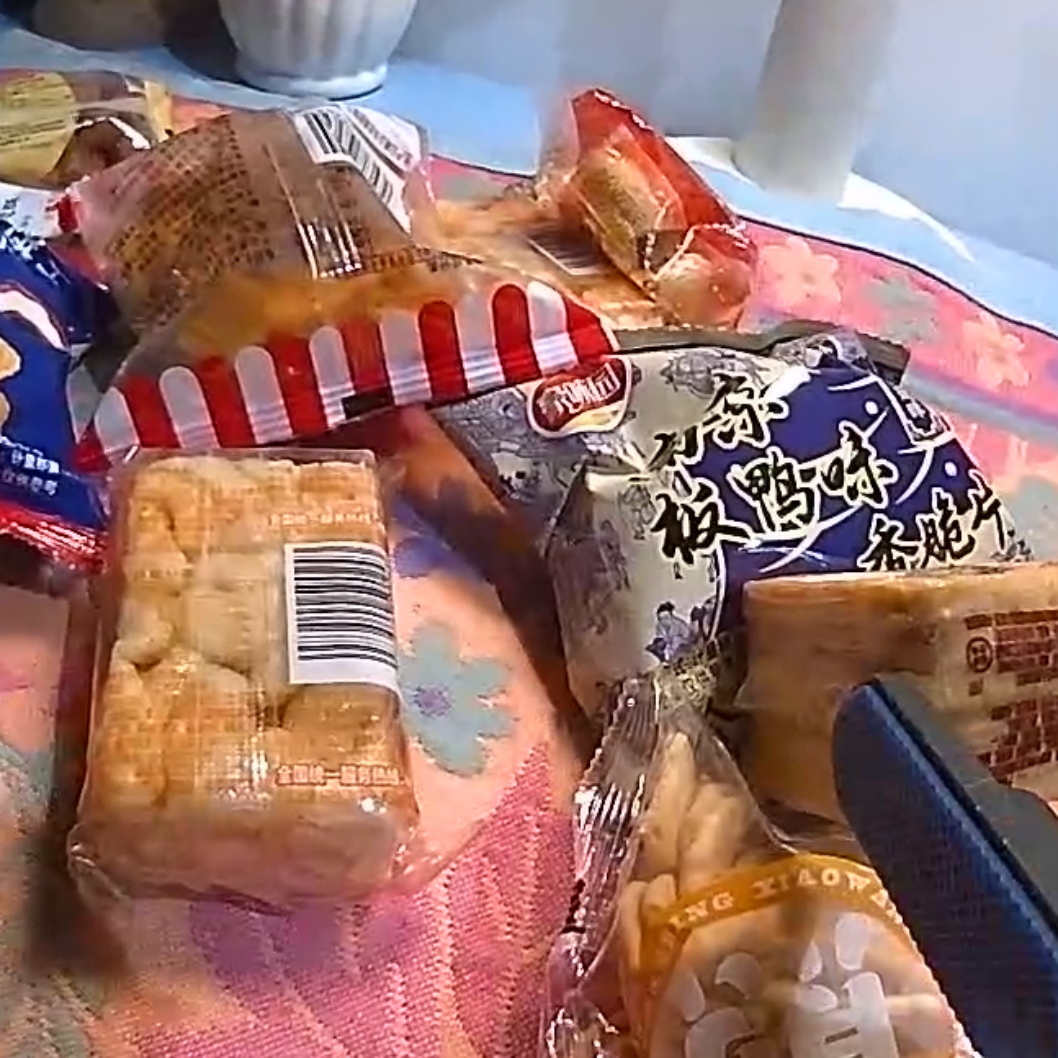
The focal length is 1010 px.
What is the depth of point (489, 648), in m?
0.194
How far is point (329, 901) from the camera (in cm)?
13.2
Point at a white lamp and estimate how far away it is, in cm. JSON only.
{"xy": [824, 53], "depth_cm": 35.5}
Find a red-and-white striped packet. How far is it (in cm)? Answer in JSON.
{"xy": [270, 393], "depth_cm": 19.9}
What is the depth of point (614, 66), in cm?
47.5
